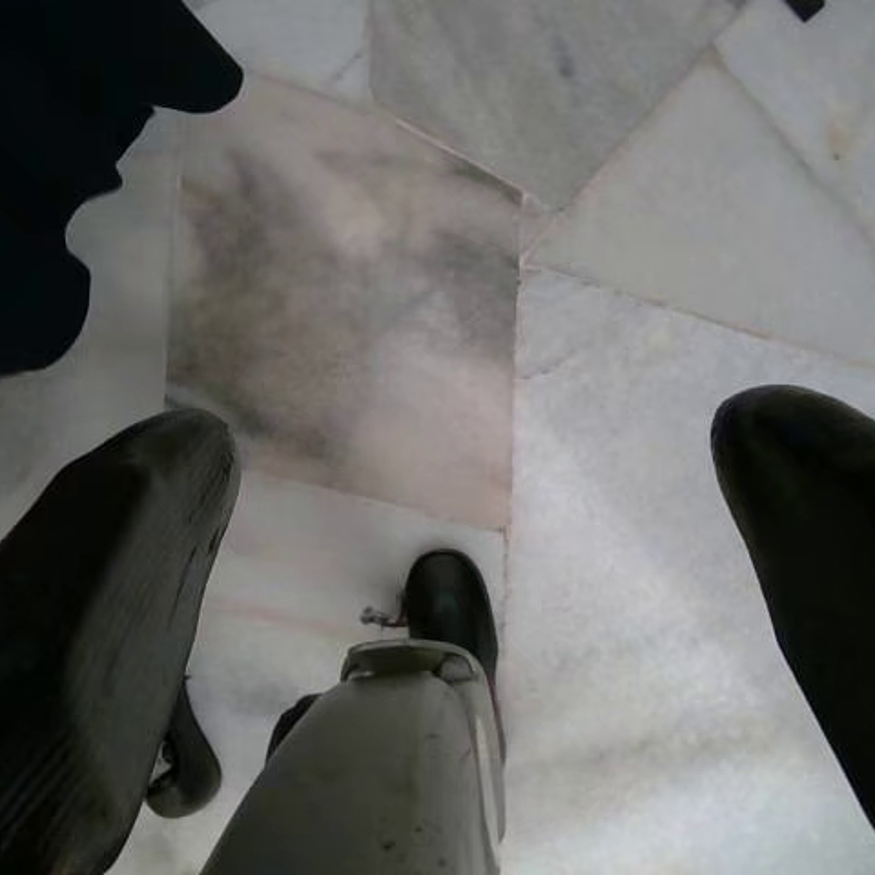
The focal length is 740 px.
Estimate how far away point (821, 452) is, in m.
0.079
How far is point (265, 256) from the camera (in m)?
0.660
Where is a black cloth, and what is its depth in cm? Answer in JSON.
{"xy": [859, 527], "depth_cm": 7.2}
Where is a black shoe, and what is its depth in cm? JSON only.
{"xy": [445, 597], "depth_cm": 59.2}
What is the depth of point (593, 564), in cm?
62.0
